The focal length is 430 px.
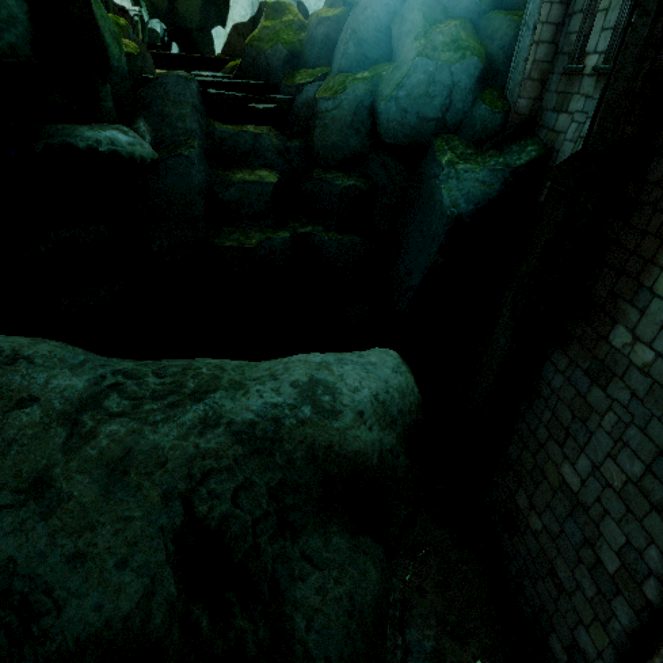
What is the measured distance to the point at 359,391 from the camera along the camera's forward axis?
4606 millimetres

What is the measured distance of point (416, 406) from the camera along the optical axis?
4.83m

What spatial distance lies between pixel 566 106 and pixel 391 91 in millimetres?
3481

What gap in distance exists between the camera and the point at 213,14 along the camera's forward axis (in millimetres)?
32134

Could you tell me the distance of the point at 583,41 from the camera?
299 inches

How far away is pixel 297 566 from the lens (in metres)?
3.41

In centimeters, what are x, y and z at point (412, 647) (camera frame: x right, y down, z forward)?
(134, 524, 781)

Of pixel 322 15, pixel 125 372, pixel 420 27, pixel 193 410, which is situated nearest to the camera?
pixel 193 410

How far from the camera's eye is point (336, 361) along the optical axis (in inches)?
203

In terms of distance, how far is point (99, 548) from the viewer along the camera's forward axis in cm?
298

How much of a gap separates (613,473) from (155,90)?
10656mm

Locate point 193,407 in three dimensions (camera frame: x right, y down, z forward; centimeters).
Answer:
(-131, 70, 414)

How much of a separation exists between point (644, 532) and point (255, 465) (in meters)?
5.47

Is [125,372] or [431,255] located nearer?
[125,372]

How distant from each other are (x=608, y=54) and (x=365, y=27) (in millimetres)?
5434

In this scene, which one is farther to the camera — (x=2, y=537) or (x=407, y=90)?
(x=407, y=90)

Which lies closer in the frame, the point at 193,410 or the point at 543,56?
the point at 193,410

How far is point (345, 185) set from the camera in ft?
32.0

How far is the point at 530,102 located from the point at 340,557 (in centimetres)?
923

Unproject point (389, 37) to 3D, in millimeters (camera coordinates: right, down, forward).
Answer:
(1391, -7088, 9857)

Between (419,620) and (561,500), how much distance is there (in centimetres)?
327

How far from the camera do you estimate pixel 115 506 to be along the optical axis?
323 cm

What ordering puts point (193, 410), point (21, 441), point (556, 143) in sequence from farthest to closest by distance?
point (556, 143) > point (193, 410) > point (21, 441)
